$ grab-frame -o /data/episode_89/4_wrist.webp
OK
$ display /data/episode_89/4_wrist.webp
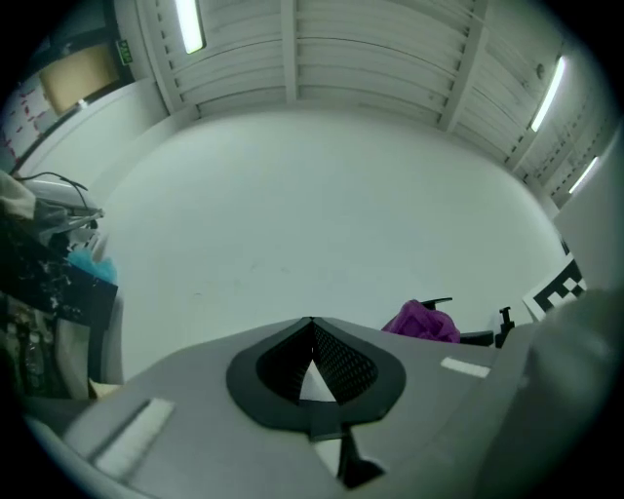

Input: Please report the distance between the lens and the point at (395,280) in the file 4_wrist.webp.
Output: 30.6 cm
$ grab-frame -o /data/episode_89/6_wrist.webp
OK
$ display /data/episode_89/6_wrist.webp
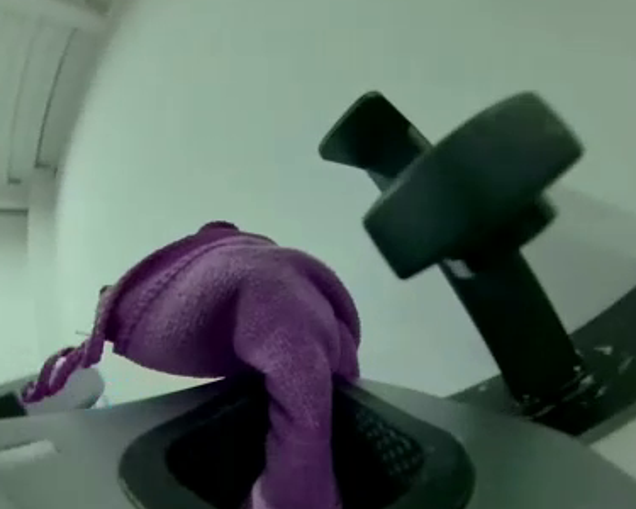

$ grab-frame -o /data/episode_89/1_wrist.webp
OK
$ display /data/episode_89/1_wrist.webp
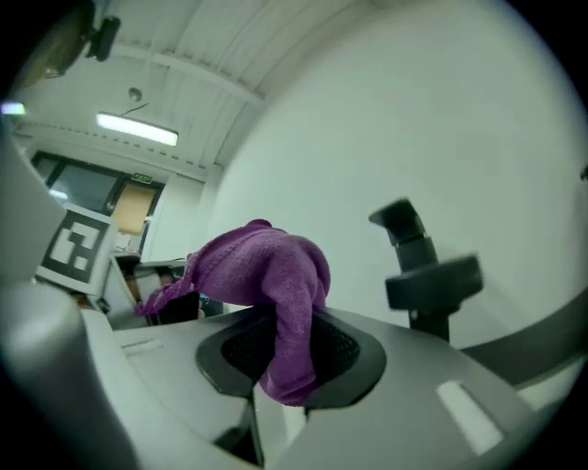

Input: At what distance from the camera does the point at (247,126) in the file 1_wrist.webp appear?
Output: 163.0 cm
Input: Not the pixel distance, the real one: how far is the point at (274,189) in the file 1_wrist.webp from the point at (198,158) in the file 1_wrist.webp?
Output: 272.8 cm
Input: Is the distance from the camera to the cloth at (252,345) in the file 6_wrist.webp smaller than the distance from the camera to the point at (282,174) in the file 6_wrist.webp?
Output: yes
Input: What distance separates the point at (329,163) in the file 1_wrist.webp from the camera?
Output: 33.5 cm
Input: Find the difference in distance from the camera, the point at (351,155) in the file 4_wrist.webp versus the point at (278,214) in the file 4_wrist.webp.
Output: 16.9 cm
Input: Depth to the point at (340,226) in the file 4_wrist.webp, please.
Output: 37.9 cm
